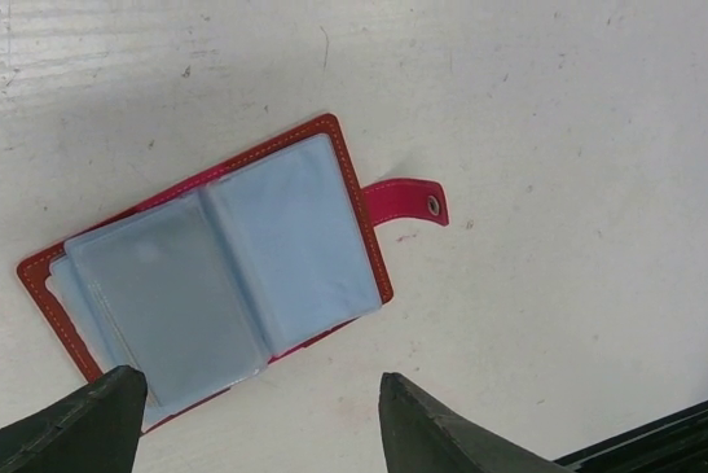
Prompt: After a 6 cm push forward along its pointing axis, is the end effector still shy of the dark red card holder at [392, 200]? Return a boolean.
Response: true

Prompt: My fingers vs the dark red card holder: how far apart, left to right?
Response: right by 6.3 cm

